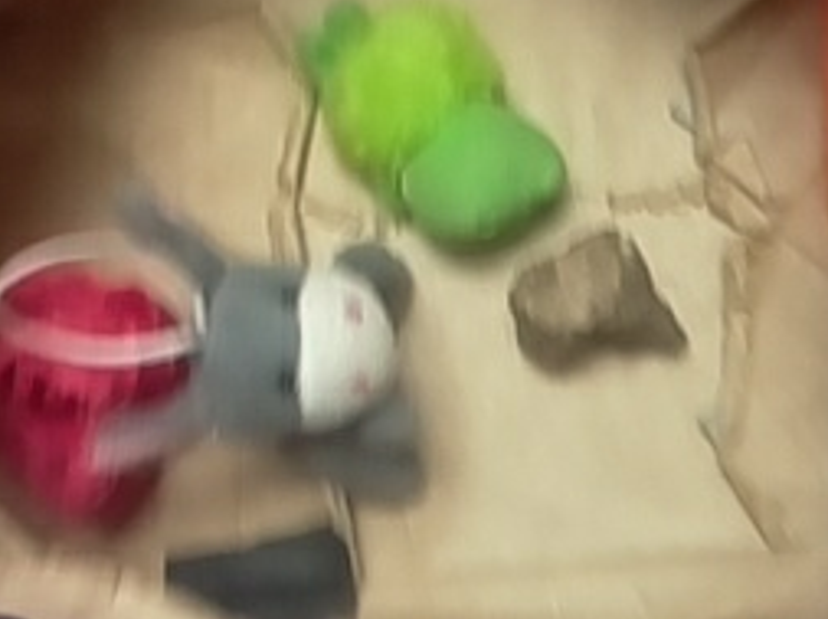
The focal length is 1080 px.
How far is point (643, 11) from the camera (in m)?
0.278
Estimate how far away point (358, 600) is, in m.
0.259
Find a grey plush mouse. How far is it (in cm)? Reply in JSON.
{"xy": [296, 371], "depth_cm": 21.9}
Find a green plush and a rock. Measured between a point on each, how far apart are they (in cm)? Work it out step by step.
Green plush: at (404, 76), depth ≈ 25.9 cm
Rock: at (587, 302), depth ≈ 25.1 cm
Offset in the image plane ≈ 6.9 cm
Depth offset = 25.9 - 25.1 = 0.8 cm
Total distance = sqrt(offset in the image plane^2 + depth offset^2) = sqrt(6.9^2 + 0.8^2) = 6.9 cm
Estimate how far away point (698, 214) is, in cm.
27.0
